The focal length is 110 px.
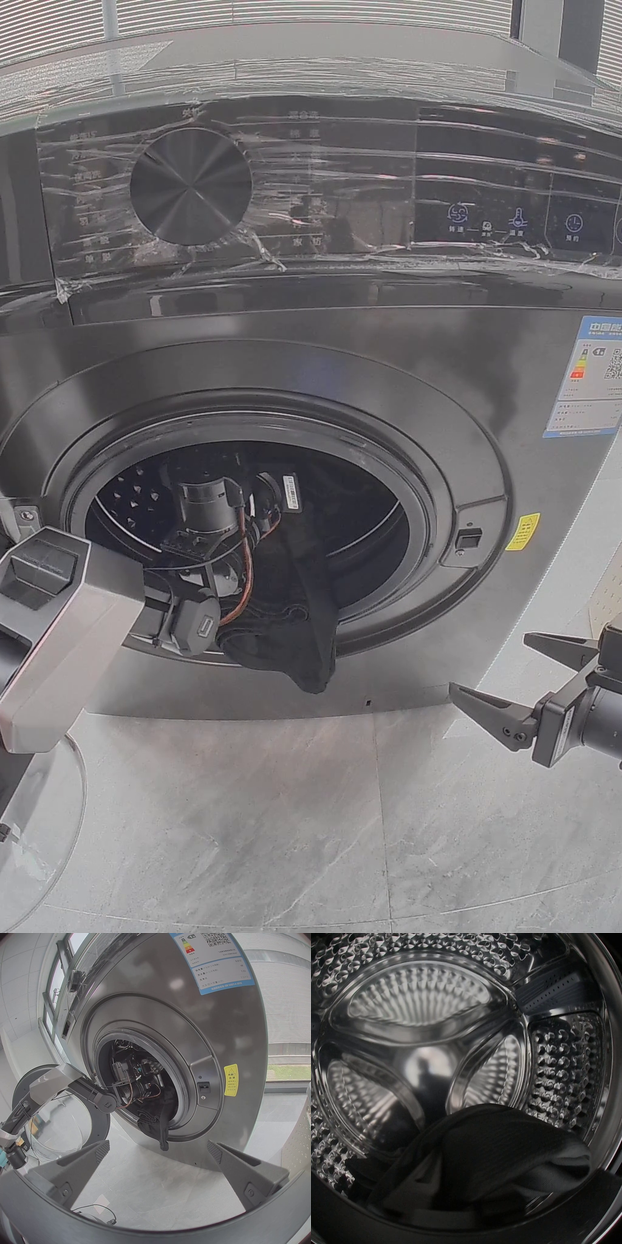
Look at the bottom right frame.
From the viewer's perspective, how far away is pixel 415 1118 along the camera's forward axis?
0.164 metres

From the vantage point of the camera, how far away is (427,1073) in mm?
156

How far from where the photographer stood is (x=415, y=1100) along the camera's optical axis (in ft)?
0.522

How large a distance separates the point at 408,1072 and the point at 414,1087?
2.7 cm

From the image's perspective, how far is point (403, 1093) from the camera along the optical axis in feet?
0.502

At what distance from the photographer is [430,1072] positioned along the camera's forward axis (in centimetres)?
15.8

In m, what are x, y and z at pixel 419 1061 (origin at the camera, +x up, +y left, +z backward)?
(0.042, 0.072, -0.149)

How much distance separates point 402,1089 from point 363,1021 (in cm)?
13.8

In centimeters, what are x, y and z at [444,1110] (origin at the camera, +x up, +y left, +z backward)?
(-3.7, 3.6, -17.2)

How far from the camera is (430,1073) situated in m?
0.158

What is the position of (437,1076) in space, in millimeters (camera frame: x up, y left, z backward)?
(19, 45, -162)

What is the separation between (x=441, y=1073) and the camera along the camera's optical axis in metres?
0.164

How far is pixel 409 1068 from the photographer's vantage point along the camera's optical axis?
14.7 centimetres

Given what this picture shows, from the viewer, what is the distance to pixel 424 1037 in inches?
5.68
